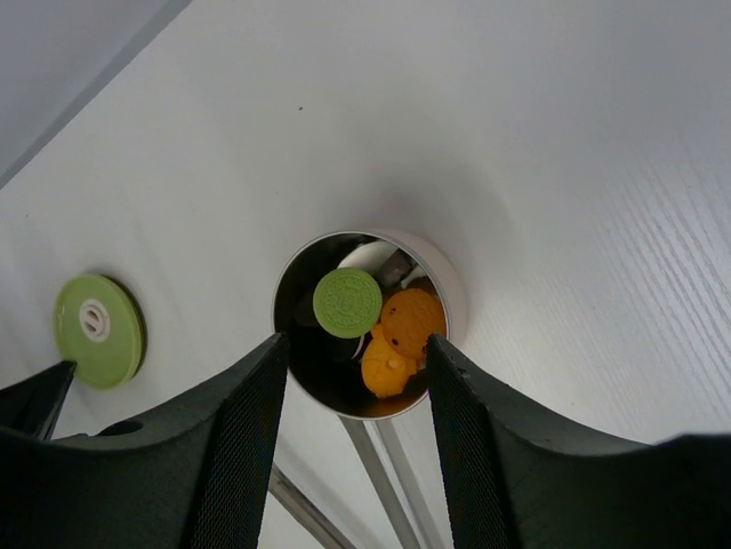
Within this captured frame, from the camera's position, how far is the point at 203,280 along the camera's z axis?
0.386m

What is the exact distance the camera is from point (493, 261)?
29.2 centimetres

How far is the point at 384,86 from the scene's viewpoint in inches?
11.97

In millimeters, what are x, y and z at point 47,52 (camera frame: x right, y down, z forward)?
(-263, -187, 365)

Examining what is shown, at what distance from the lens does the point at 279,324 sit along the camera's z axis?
0.937ft

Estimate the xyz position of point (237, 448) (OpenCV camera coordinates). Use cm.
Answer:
(-2.6, 3.4, 8.9)

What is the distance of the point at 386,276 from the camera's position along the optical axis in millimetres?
291

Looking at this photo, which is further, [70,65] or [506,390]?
[70,65]

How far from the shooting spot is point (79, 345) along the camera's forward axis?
0.447 m

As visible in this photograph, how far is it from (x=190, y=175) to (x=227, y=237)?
6.3cm

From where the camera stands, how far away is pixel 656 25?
243mm

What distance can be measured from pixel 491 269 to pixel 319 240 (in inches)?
4.50

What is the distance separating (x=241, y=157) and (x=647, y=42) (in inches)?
11.00

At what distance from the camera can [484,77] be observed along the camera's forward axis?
10.98 inches

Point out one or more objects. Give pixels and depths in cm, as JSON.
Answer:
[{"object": "green lid", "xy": [97, 329], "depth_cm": 43.3}, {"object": "food", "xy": [394, 337], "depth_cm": 27.9}]

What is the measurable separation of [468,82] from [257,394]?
0.251 metres

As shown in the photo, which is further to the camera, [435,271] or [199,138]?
[199,138]

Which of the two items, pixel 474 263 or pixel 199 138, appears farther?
pixel 199 138
